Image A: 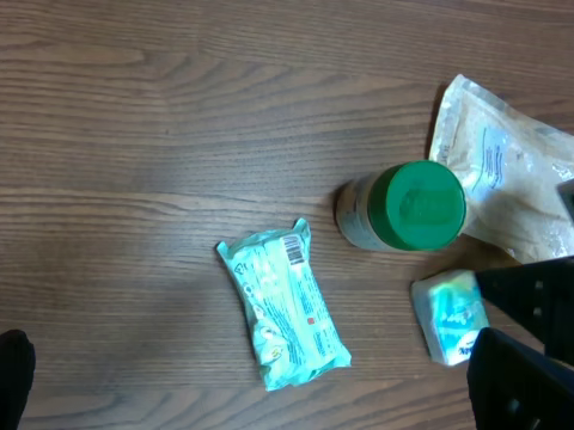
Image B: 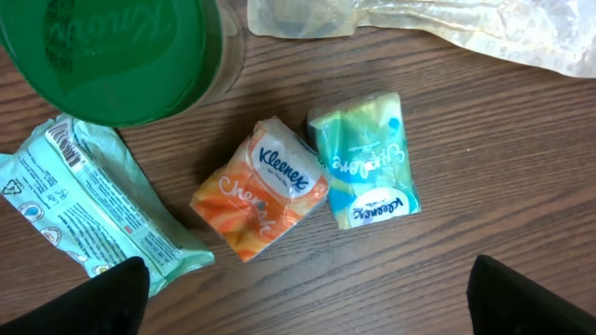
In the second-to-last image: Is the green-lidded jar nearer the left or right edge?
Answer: right
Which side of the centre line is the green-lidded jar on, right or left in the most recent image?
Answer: left
